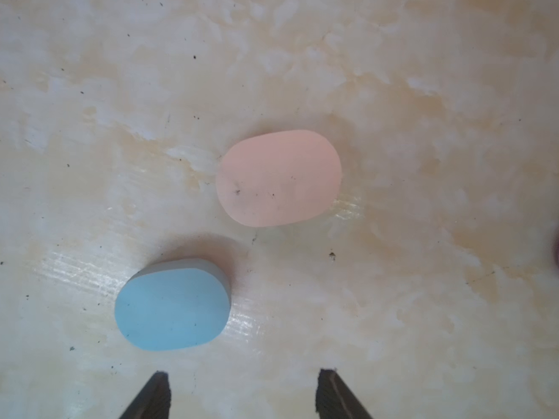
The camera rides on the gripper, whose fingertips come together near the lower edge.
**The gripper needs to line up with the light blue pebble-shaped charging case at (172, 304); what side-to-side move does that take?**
left 3.6 centimetres

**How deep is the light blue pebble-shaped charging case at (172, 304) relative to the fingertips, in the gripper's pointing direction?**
5.0 centimetres

